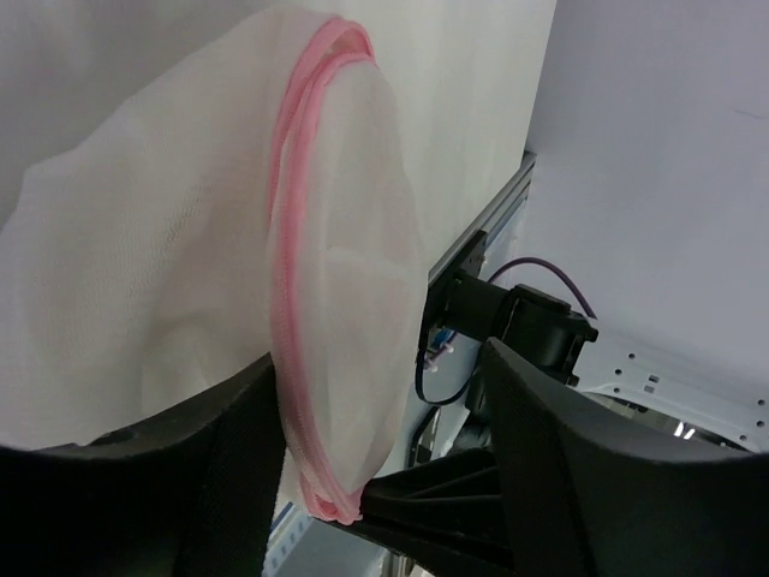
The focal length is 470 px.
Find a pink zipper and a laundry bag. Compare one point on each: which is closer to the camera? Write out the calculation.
Pink zipper: at (316, 71), depth: about 12.1 cm
Laundry bag: at (231, 222), depth: about 19.3 cm
Depths: 12.1 < 19.3
Answer: pink zipper
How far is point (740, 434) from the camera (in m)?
0.405
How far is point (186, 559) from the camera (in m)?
0.075
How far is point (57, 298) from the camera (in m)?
0.140
